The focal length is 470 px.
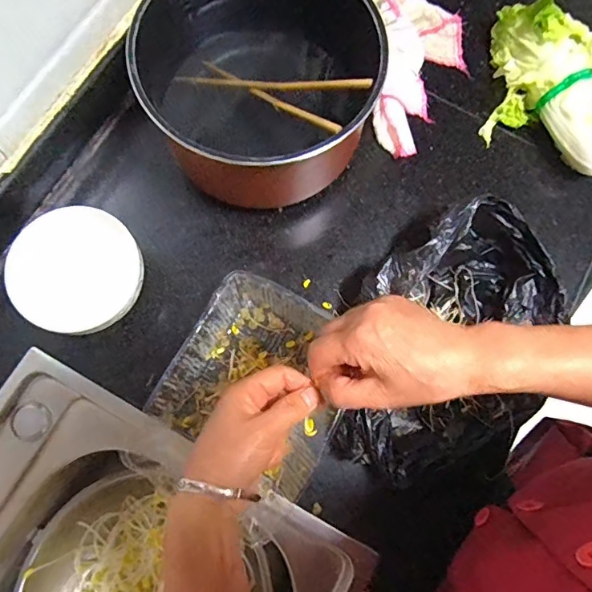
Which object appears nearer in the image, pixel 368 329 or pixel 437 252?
pixel 368 329

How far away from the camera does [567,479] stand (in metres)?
0.355

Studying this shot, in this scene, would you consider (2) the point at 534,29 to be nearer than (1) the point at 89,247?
No

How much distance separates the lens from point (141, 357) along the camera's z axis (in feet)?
1.634

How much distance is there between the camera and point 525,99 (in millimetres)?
570

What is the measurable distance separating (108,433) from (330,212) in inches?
13.42

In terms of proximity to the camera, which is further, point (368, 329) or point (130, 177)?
point (130, 177)

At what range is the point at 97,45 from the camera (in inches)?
19.67

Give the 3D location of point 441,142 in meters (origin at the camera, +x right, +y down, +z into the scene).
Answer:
(0.178, -0.188, 0.574)

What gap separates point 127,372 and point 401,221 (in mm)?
346

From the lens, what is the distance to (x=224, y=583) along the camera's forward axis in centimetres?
29.2

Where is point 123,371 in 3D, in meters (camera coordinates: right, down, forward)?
(-0.181, 0.079, 0.494)

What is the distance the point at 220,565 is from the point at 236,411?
3.71 inches

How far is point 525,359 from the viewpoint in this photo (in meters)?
0.294

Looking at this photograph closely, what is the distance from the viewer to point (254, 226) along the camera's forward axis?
0.536 m

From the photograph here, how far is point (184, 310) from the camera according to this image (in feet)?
1.672

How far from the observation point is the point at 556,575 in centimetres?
25.9

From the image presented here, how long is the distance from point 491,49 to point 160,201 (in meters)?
0.456

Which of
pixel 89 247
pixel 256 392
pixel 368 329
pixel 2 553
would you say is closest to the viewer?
pixel 368 329

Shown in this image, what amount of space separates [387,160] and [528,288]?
216 mm

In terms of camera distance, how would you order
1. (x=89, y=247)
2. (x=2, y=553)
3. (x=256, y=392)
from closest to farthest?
(x=256, y=392)
(x=89, y=247)
(x=2, y=553)

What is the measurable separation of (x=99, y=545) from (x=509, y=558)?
1.630 feet

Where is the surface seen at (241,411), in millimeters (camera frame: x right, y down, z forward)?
(-38, 79, 322)
